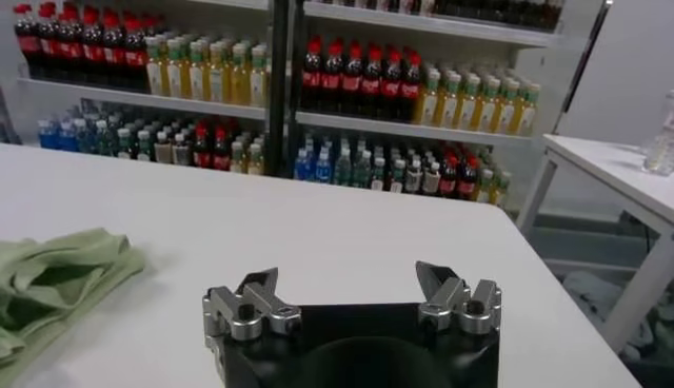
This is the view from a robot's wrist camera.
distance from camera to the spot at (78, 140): 1.32 m.
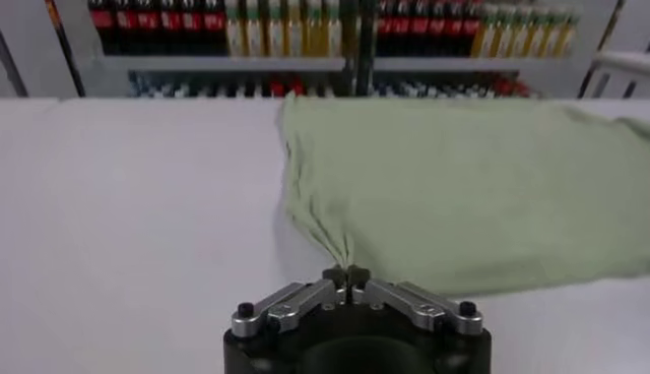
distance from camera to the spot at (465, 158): 0.45 m.
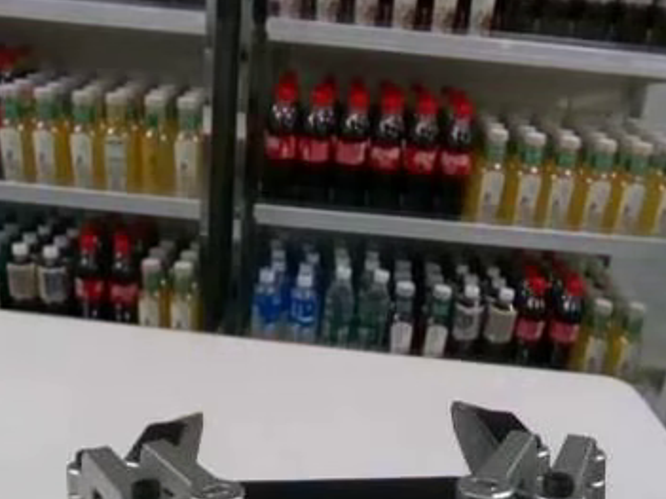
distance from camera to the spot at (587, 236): 1.30 m.
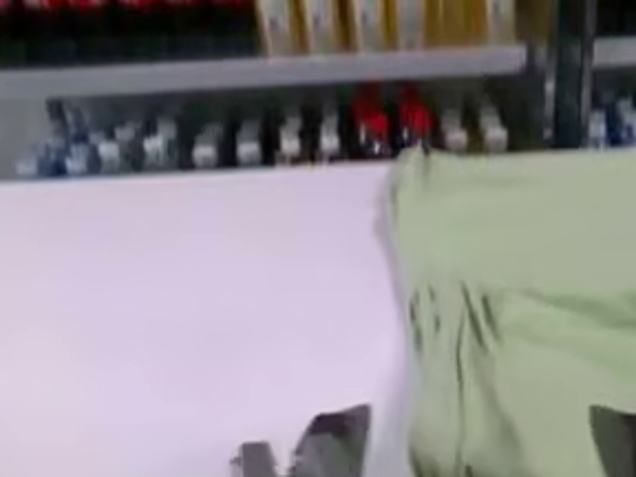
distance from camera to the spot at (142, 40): 1.24 m.
